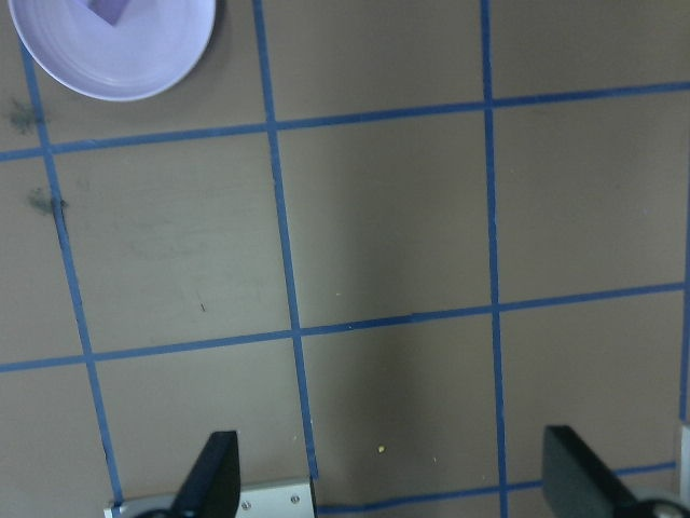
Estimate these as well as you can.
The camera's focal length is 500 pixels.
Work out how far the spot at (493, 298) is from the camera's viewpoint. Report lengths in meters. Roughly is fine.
Somewhere near 0.60 meters.
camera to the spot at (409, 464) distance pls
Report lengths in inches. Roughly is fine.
I'd say 25 inches.
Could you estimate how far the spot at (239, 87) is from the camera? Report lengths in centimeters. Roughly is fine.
Looks like 53 centimeters.
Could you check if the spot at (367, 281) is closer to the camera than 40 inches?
Yes
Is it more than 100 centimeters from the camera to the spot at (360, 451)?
No
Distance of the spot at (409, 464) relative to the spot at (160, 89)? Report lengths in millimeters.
My estimate is 523 millimeters.
